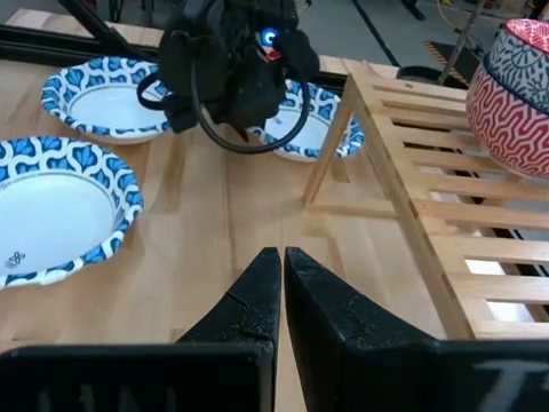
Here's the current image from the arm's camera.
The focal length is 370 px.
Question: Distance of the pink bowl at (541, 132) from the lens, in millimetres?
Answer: The depth is 237 millimeters.

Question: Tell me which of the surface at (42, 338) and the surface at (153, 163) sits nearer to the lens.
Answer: The closer one is the surface at (42, 338).

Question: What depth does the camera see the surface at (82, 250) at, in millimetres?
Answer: Close to 340 millimeters.

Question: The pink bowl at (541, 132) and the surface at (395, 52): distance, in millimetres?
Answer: Around 3435 millimeters, point to point.

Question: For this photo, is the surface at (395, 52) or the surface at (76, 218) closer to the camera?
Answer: The surface at (76, 218) is nearer the lens.

